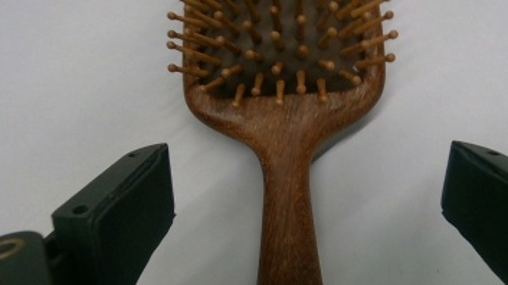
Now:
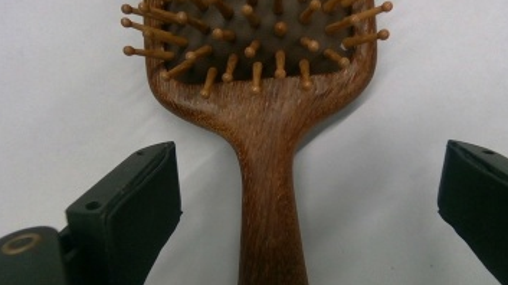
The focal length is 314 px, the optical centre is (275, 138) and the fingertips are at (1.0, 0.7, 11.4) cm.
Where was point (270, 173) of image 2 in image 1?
[289, 177]
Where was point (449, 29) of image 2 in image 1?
[451, 56]
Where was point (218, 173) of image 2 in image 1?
[242, 180]
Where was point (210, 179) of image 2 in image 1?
[235, 184]
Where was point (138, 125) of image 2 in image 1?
[171, 136]
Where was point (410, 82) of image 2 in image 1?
[416, 101]
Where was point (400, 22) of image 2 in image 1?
[406, 49]
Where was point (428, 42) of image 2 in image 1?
[431, 67]
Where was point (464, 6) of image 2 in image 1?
[463, 36]
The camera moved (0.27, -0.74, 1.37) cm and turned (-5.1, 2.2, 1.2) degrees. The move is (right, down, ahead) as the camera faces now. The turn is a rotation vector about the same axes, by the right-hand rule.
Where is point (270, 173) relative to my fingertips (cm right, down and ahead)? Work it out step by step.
Match in image 1: (289, 177)
Lens distortion: small
Corrected for the turn = (289, 177) rotated by (5.1, -2.2, -1.2) degrees = (277, 149)
Disparity in y = 149 - 173 = -24 px
Pixels from centre = 149 - 138 = 11 px
Depth = (focal length * move down - pixels from centre * move ahead) / disparity = (314 * (-0.74) - 11 * 1.37) / (-24) = (-232.36 - 15.07) / (-24) = -247.43 / (-24) = 10.3 cm
Right of the camera = (x - centre x) * depth / focal length = (270 - 275) * 10.3 / 314 = -0.2 cm
Down from the camera = (y - centre y) * depth / focal length = (173 - 138) * 10.3 / 314 = 1.1 cm
From the fingertips = (right, down, depth) - fingertips = (-0.2, 1.1, 10.3) - (1.0, 0.7, 11.4) = (-1.2, 0.4, -1.1) cm
Between the fingers? yes
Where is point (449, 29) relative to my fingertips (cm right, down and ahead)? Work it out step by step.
Match in image 1: (451, 56)
Lens distortion: small
Corrected for the turn = (451, 56) rotated by (5.1, -2.2, -1.2) degrees = (438, 24)
Disparity in x = 438 - 449 = -11 px
Pixels from centre = 438 - 275 = 163 px
Depth = (focal length * move right - pixels from centre * move ahead) / disparity = (314 * 0.27 - 163 * 1.37) / (-11) = (84.78 - 223.31) / (-11) = -138.53 / (-11) = 12.6 cm
Right of the camera = (x - centre x) * depth / focal length = (449 - 275) * 12.6 / 314 = 7.0 cm
Down from the camera = (y - centre y) * depth / focal length = (29 - 138) * 12.6 / 314 = -4.4 cm
From the fingertips = (right, down, depth) - fingertips = (7.0, -4.4, 12.6) - (1.0, 0.7, 11.4) = (6.0, -5.1, 1.2) cm
Between the fingers? no
